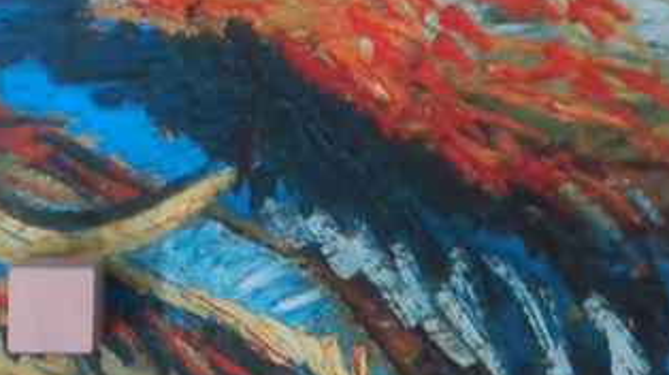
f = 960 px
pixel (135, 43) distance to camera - 0.347 meters
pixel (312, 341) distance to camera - 0.363 meters
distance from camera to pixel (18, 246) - 0.347 meters
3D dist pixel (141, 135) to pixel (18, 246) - 0.062 meters
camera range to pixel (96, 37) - 0.346 meters
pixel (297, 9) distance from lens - 0.354 meters
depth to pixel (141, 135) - 0.350 meters
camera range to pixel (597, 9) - 0.368 meters
